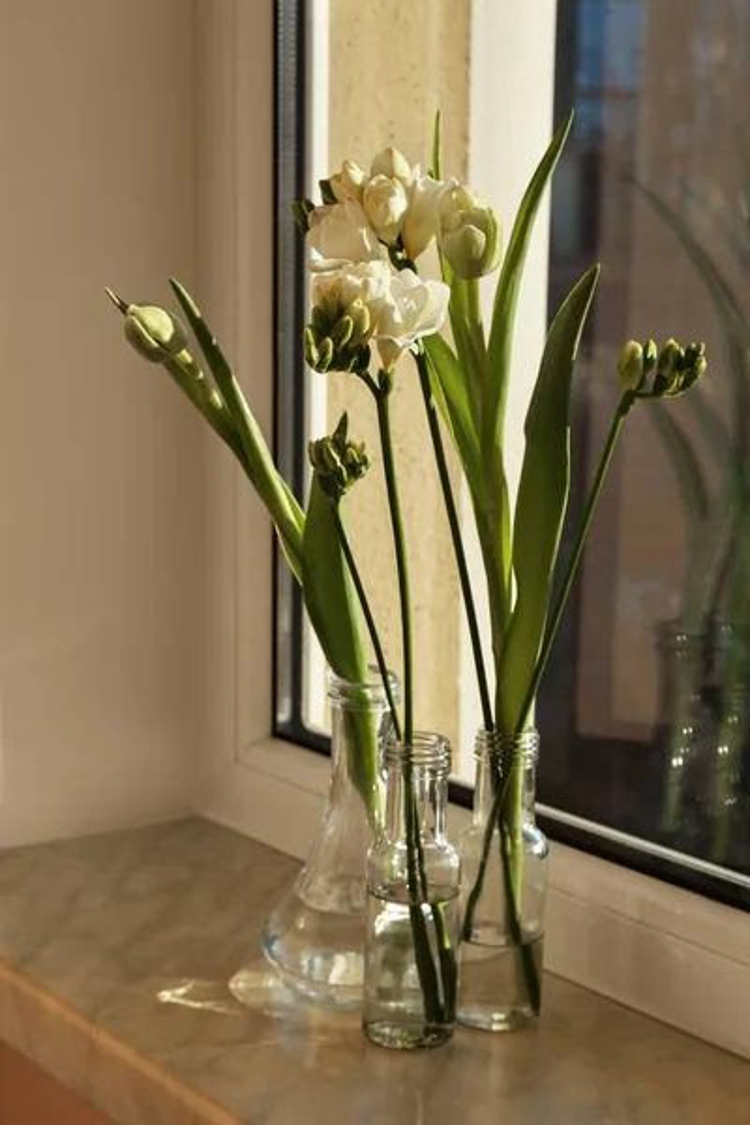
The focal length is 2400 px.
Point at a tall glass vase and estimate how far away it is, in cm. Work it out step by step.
Position in the image: (338, 859)
Edges: (312, 998), (375, 675)
Apparent span = √((375 − 312)² + (998 − 675)²) = 329 px
True span ≈ 17.0 cm
Depth = focal length × true span ÷ apparent span = 2400 × 17.0 ÷ 329 = 124.0 cm
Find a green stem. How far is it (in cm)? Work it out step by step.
Position in the image: (409, 734)
Edges: (381, 379), (432, 1020)
Apparent span = √((432 − 381)² + (1020 − 379)²) = 643 px
True span ≈ 31.3 cm
Depth = focal length × true span ÷ apparent span = 2400 × 31.3 ÷ 643 = 116.8 cm
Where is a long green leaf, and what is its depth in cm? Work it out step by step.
Position in the image: (499, 394)
Edges: (495, 668), (570, 113)
Apparent span = √((570 − 495)² + (668 − 113)²) = 560 px
True span ≈ 26.9 cm
Depth = focal length × true span ÷ apparent span = 2400 × 26.9 ÷ 560 = 115.3 cm
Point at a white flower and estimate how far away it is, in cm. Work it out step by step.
Position in the image: (409, 314)
Edges: (381, 360), (430, 282)
Apparent span = √((430 − 381)² + (360 − 282)²) = 92 px
True span ≈ 4.2 cm
Depth = focal length × true span ÷ apparent span = 2400 × 4.2 ÷ 92 = 109.6 cm
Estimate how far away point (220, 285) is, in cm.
148.7
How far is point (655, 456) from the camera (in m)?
1.27
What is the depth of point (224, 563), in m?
1.52
